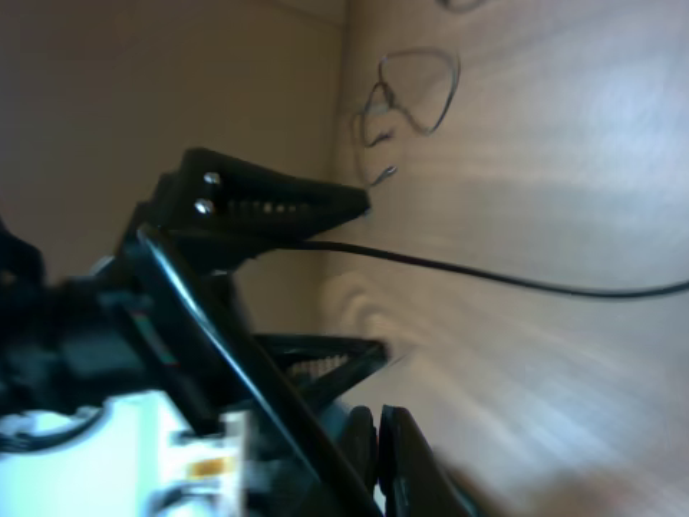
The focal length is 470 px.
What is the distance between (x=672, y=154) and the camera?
0.324 meters

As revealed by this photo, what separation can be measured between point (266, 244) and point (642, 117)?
0.332 m

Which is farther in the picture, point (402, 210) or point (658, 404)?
point (402, 210)

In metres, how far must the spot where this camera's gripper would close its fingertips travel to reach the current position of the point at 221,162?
0.134

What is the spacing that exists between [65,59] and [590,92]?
2.426 ft

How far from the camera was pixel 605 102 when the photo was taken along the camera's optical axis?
1.228ft

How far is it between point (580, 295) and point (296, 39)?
2.194 ft

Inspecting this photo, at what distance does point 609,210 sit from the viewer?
0.370m

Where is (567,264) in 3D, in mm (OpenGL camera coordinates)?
(203, -6, -407)

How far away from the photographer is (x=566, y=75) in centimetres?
41.1

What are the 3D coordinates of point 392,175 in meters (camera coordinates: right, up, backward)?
(0.073, 0.124, -0.695)

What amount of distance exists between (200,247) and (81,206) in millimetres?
716

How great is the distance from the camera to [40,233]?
76.3 cm

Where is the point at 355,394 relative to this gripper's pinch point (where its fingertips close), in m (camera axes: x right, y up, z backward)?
(0.012, -0.199, -0.710)

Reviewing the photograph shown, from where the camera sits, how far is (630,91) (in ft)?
1.159

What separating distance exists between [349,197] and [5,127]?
2.477 ft

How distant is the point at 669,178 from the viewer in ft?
1.068

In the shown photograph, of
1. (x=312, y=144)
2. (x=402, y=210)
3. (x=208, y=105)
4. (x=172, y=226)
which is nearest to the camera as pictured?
(x=172, y=226)

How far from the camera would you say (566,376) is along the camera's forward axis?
1.340ft

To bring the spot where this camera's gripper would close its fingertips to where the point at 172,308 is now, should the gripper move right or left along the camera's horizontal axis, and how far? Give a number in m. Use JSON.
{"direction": "left", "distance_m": 0.068}

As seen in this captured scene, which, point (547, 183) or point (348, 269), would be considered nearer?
point (547, 183)

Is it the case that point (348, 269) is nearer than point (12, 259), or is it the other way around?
point (12, 259)

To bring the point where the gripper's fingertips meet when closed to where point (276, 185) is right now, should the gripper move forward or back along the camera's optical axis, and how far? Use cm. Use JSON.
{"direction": "forward", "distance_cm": 9.6}

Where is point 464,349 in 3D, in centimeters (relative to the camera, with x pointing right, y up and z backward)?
(14.2, -10.8, -54.1)

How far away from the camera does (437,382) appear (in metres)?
0.589

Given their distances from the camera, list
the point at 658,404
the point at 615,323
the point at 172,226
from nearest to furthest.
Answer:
the point at 172,226, the point at 658,404, the point at 615,323

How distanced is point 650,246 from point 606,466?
7.36 inches
